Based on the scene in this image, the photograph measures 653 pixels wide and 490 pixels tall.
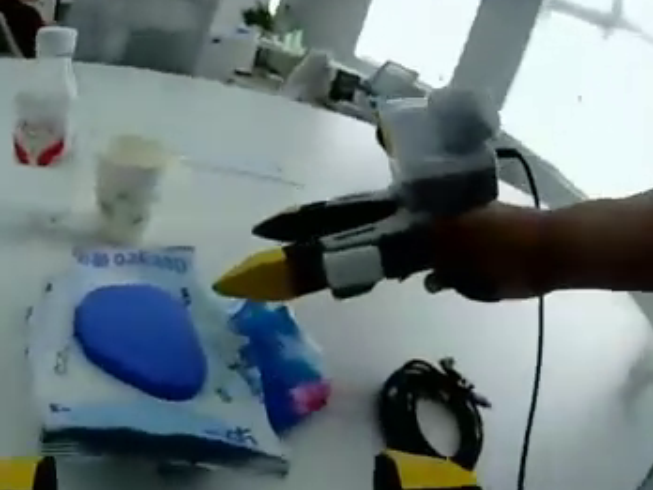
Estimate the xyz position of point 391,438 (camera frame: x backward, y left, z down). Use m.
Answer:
(-0.248, -0.050, 0.129)

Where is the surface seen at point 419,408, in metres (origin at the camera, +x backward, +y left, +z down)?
(-0.279, -0.075, 0.120)

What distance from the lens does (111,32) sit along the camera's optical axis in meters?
0.940

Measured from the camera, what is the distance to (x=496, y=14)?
2.450 metres

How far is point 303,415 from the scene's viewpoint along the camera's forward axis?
23.5 centimetres

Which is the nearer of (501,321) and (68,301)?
(68,301)

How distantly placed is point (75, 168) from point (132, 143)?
0.124 m

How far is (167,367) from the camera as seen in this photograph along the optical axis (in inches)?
6.86

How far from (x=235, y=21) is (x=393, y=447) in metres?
3.383

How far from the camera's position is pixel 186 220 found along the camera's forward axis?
358 millimetres

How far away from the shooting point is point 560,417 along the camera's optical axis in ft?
1.128

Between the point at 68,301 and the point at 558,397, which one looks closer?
the point at 68,301

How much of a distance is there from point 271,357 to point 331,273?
0.066 meters

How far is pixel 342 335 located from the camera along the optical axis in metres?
0.312

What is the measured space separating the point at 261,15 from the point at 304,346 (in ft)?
10.899

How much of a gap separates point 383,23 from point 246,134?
3874 mm

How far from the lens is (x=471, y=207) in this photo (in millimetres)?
246

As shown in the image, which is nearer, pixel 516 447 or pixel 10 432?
pixel 10 432

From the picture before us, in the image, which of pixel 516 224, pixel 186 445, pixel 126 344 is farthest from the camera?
pixel 516 224

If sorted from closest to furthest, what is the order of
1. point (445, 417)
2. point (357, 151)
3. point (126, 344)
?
point (126, 344), point (445, 417), point (357, 151)

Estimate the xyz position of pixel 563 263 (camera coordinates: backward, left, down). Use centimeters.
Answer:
(-21.7, -15.0, 0.9)

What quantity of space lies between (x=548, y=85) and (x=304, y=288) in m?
2.713

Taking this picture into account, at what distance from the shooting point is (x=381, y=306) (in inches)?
14.06
